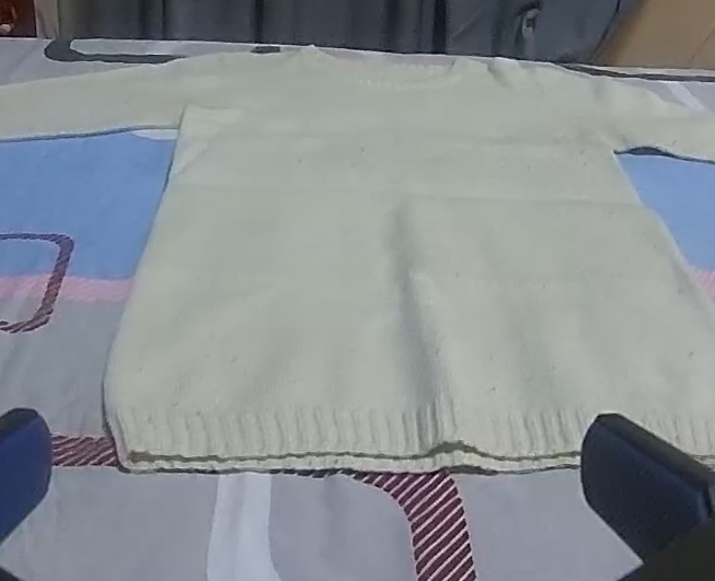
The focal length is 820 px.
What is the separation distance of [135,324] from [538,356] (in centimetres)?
21.9

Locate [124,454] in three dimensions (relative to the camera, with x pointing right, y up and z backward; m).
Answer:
(-0.104, -0.075, -0.352)

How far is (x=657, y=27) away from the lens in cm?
173.7

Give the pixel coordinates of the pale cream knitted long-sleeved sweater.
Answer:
(407, 272)

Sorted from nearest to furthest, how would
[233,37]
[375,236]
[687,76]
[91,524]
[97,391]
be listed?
[91,524] → [97,391] → [375,236] → [687,76] → [233,37]

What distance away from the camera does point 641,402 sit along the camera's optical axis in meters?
0.405

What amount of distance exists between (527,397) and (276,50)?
1.829 ft

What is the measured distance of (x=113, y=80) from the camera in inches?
27.63

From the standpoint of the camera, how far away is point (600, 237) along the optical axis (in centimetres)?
55.0

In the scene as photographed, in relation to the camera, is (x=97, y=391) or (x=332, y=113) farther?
(x=332, y=113)

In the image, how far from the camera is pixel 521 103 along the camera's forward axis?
2.456 feet

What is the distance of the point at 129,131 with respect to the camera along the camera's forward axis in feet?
2.043

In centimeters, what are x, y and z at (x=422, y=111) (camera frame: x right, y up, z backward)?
(5.8, 16.0, -71.4)

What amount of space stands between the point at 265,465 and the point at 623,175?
1.375ft

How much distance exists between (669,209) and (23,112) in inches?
21.00

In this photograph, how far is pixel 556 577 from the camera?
0.314 meters

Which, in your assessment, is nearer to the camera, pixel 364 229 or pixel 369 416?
pixel 369 416

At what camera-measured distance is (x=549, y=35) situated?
1639 mm
